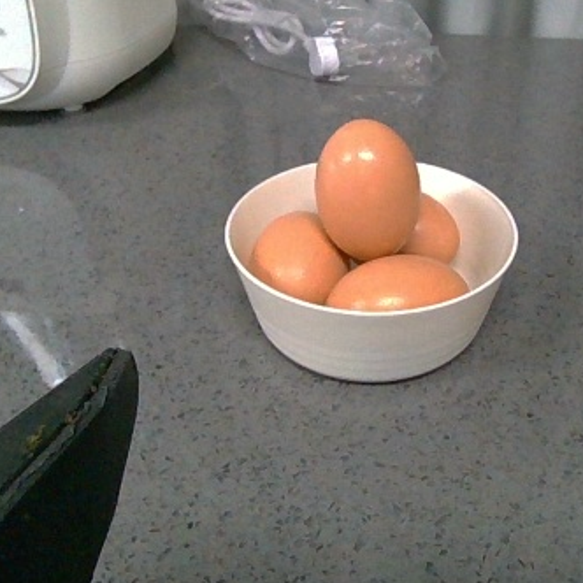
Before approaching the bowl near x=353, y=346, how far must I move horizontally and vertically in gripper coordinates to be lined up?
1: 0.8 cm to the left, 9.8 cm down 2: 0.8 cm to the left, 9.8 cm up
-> 1
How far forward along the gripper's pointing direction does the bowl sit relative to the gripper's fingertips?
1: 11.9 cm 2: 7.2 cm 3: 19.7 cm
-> 1
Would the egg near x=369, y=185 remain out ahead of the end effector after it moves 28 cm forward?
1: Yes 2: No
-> 2
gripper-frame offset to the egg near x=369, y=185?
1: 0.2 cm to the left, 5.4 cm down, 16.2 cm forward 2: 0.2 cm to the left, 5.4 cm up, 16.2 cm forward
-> 1
